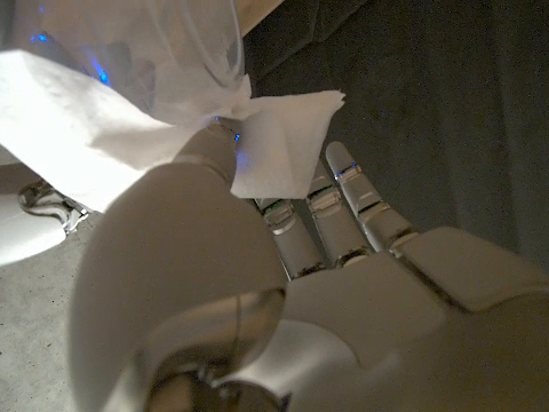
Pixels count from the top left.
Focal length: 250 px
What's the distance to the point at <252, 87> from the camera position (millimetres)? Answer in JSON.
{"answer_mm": 778}
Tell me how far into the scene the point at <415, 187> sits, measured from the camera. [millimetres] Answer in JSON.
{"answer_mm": 506}
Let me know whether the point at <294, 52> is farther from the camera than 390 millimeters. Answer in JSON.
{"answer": true}
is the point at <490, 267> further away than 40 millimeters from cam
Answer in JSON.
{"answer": true}
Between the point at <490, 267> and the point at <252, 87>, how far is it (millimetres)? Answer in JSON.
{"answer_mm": 803}
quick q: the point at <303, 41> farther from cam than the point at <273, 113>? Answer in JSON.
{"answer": true}
